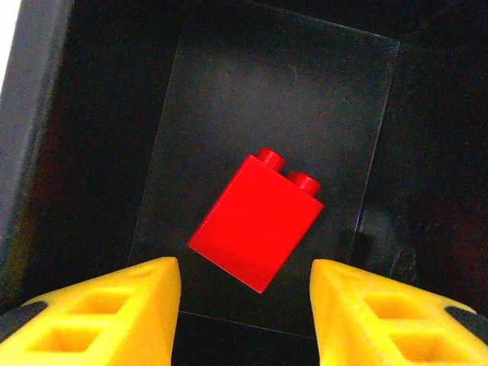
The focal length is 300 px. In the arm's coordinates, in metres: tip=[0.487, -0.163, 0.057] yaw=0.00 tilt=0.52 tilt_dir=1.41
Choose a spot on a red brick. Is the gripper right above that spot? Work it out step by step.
Red brick: at (256, 221)
Spot straight below the gripper: (244, 268)
Error right in the picture ~ 0.004 m
Error up in the picture ~ 0.017 m
Picture right, in the arm's axes = (cos(yaw), sin(yaw)) = (cos(0.00), sin(0.00)) = (1.000, 0.000)
Picture up, in the arm's axes = (-sin(yaw), cos(yaw)) = (0.000, 1.000)
Move = error right * picture right + error up * picture up = 0.004 * (1.000, 0.000) + 0.017 * (0.000, 1.000) = (0.004, 0.017) m
Goal = tip + move = (0.487, -0.163) + (0.004, 0.017) = (0.491, -0.146) m
Distance to move = sqrt(0.004**2 + 0.017**2) = 0.017 m
Lined up (within 0.02 m)? 0.017 < 0.02, so yes
